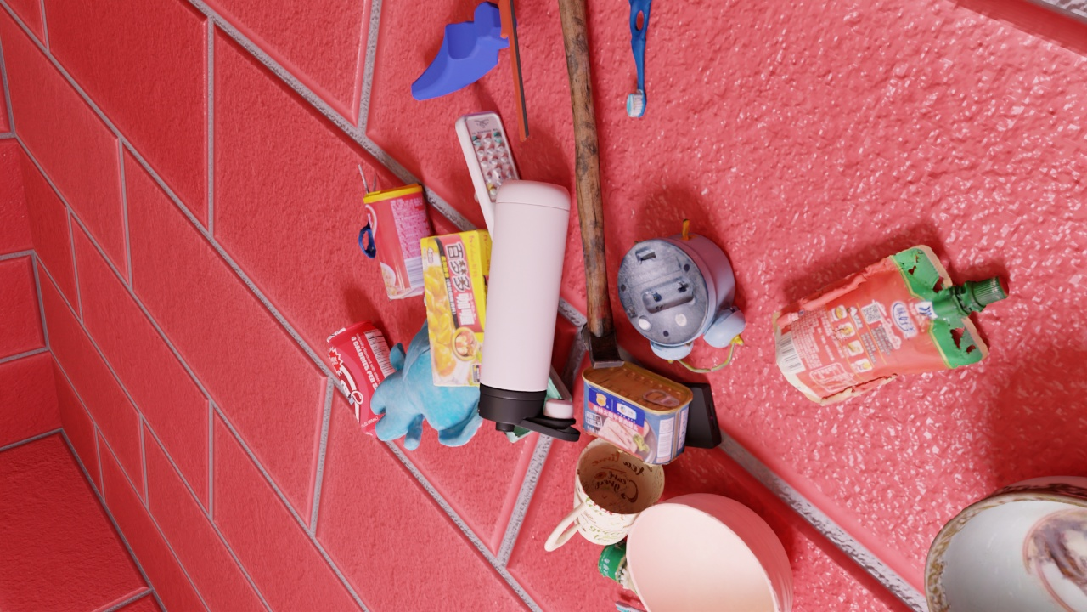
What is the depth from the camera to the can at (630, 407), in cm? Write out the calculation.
Edge pixels: (582, 412), (689, 412)
Physical size parallel to the image plane ≈ 9.4 cm
Apparent size = 689 − 582 = 107 px
Focal length ≈ 780 px
Depth = focal length × physical size / apparent size = 780 × 9.4 / 107 = 68.5 cm
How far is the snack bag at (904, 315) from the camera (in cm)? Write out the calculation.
Edge pixels: (776, 355), (1005, 290)
Physical size parallel to the image plane ≈ 16.2 cm
Apparent size = √((1005 − 776)² + (355 − 290)²) = 238 px
Depth = focal length × physical size / apparent size = 780 × 16.2 / 238 = 53.1 cm
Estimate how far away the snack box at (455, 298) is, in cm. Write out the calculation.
Edge pixels: (455, 233), (455, 386)
Physical size parallel to the image plane ≈ 15.3 cm
Apparent size = 386 − 233 = 153 px
Depth = focal length × physical size / apparent size = 780 × 15.3 / 153 = 78.0 cm
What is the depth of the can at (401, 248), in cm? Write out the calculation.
Edge pixels: (392, 189), (413, 296)
Physical size parallel to the image plane ≈ 12.5 cm
Apparent size = √((413 − 392)² + (296 − 189)²) = 109 px
Depth = focal length × physical size / apparent size = 780 × 12.5 / 109 = 89.4 cm
